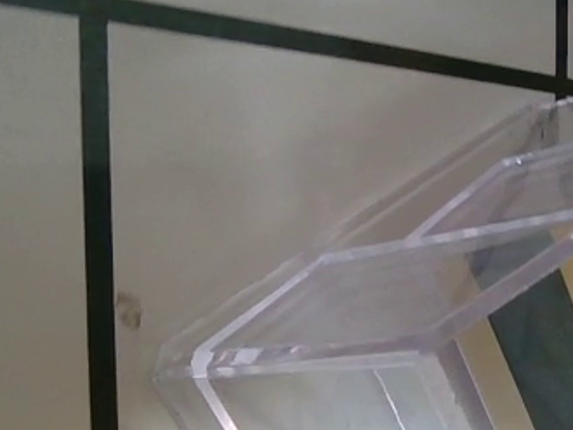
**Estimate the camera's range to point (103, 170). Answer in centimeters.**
around 10.6 cm

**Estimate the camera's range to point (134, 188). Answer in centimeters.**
around 10.8 cm

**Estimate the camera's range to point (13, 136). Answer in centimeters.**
around 10.0 cm

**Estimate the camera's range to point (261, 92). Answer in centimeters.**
around 11.8 cm

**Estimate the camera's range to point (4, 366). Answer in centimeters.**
around 9.8 cm

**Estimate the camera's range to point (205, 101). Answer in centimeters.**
around 11.3 cm

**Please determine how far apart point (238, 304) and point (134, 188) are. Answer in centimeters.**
around 2.5 cm

